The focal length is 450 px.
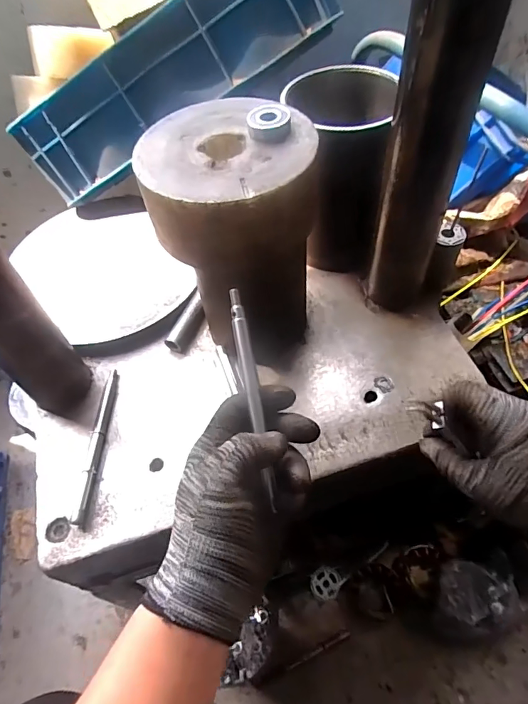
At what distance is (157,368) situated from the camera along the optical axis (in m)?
0.51

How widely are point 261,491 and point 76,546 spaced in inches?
8.39

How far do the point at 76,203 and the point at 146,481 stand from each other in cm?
41.2

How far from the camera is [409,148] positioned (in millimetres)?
380

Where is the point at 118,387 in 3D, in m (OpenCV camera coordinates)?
(-0.159, 0.039, 0.489)

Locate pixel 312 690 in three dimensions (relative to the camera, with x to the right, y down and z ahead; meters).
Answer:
(0.072, 0.509, 0.675)

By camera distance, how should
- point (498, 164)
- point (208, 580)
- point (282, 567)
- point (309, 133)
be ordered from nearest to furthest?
point (208, 580)
point (309, 133)
point (498, 164)
point (282, 567)

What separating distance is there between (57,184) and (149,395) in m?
0.34

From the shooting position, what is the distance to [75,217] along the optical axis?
648 mm

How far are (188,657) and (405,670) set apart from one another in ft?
1.89

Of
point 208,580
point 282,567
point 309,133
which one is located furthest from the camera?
point 282,567

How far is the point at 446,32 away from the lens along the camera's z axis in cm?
30.5

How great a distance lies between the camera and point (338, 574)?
0.76 m

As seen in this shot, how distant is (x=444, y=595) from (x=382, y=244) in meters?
0.52

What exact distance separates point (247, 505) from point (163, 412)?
21.8 centimetres

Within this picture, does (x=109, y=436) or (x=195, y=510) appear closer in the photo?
(x=195, y=510)

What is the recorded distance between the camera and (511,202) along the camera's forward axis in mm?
627

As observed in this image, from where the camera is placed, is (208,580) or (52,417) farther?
(52,417)

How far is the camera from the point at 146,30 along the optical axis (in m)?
0.53

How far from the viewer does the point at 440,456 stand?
378mm

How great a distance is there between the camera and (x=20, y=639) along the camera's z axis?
74.5 centimetres

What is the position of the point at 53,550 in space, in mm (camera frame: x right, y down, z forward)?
(-188, 178, 401)

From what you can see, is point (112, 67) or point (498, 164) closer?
point (112, 67)
